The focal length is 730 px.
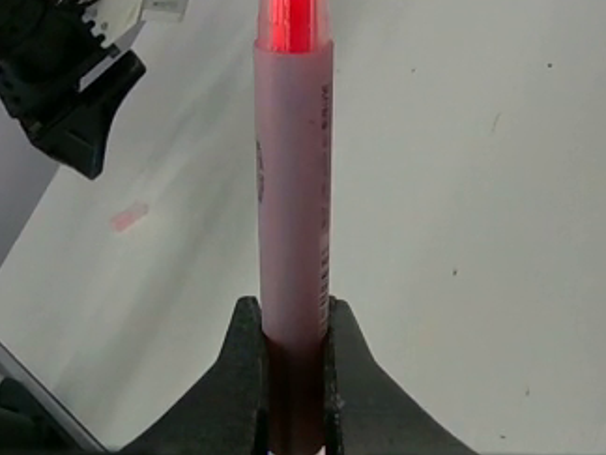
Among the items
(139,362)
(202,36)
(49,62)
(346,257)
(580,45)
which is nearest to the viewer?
(580,45)

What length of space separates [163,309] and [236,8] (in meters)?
0.315

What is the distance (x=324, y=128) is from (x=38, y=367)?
2.003ft

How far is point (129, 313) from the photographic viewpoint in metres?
0.595

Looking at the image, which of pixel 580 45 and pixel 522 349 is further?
pixel 580 45

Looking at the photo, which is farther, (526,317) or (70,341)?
(70,341)

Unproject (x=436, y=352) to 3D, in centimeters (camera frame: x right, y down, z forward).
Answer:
(7.2, 6.7, 39.3)

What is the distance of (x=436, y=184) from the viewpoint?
44.5cm

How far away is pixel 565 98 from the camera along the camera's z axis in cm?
41.2

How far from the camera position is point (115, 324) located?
60.0cm

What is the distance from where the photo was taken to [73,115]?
0.539m

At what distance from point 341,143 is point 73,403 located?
299 mm

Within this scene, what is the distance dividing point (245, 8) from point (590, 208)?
16.97 inches

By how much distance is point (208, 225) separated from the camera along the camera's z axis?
579 mm

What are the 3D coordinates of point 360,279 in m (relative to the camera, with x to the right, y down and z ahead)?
(0.035, 0.032, 0.451)

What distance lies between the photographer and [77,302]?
0.654 m

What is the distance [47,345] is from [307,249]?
0.598 metres

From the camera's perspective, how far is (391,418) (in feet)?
0.287

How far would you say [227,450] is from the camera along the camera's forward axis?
0.253 ft

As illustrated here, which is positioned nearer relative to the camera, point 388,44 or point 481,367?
point 481,367

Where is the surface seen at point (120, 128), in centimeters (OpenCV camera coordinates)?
(-18.8, -10.2, 75.3)

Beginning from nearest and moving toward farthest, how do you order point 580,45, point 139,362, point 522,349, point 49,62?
point 522,349 → point 580,45 → point 49,62 → point 139,362
